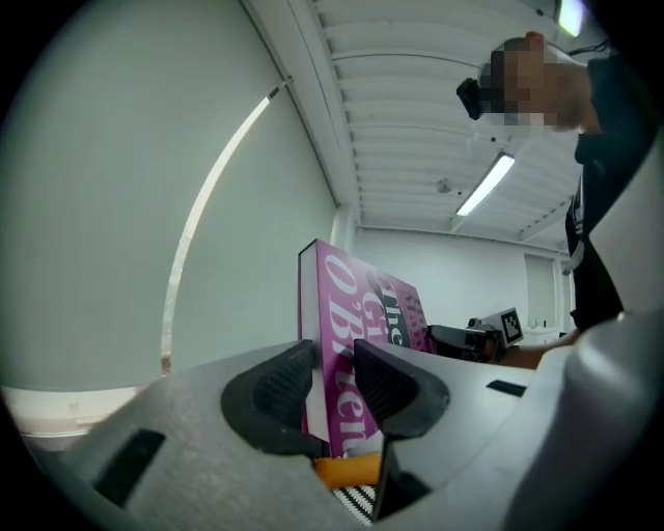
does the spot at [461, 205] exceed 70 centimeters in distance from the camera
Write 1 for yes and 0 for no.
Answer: 1
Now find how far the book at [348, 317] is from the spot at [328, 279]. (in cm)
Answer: 3.5 centimeters
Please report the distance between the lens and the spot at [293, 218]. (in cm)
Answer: 118.2 centimeters
